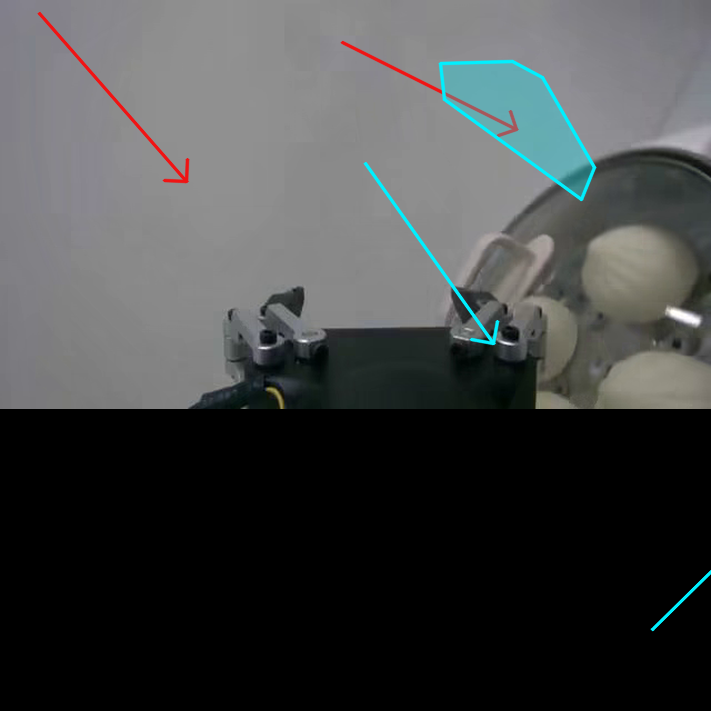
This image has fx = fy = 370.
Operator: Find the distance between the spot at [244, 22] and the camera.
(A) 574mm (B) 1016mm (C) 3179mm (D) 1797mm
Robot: A
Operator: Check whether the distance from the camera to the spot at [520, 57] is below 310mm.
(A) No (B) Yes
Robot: A
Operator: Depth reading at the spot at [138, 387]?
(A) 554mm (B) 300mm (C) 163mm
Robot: A
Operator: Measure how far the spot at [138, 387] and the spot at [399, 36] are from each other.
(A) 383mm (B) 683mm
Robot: B
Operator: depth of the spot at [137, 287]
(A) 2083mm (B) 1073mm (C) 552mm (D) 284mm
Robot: C
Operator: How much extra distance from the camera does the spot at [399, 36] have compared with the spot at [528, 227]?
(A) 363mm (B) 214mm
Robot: B
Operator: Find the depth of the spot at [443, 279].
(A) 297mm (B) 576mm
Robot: B
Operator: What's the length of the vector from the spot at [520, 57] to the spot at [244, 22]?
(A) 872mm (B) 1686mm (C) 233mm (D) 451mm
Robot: D
